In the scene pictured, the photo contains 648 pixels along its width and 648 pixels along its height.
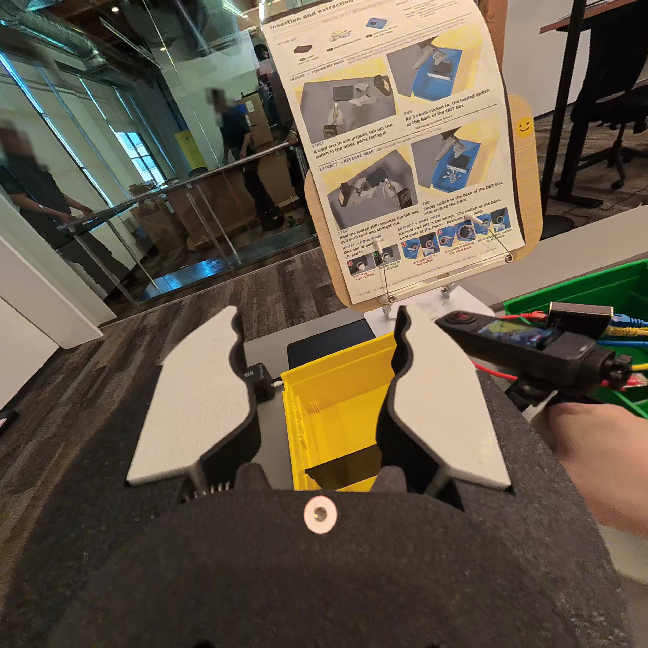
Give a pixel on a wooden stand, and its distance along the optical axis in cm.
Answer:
(522, 162), 40.1 cm

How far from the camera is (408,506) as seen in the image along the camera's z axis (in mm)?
51

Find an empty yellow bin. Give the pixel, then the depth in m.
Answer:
(336, 403), 0.459 m

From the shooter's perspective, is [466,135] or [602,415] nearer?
[602,415]

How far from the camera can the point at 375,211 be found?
40.1 centimetres

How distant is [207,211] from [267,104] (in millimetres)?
1648

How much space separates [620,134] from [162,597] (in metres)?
3.458

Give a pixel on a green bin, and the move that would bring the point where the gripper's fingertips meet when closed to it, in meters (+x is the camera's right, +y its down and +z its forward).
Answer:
[578, 291], offset (0.383, -0.041, 0.264)

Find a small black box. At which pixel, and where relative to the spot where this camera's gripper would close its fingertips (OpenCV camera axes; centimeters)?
(580, 314), offset (31.5, -0.4, 18.9)

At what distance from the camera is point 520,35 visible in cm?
359.6

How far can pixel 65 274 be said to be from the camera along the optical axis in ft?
8.735

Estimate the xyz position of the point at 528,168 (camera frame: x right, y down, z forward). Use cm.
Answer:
(30.4, -23.1, 40.4)

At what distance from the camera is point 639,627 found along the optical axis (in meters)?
0.223

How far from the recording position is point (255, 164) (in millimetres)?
3650

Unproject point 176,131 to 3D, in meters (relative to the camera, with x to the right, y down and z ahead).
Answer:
(-2.683, -3.484, 4.928)

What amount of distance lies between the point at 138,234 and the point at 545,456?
550.0 centimetres

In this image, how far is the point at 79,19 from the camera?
11.964 ft

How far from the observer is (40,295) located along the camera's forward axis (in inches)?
95.20

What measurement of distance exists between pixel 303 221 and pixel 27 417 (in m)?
3.285

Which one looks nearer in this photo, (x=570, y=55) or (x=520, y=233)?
(x=520, y=233)

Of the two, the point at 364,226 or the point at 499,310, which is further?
the point at 499,310
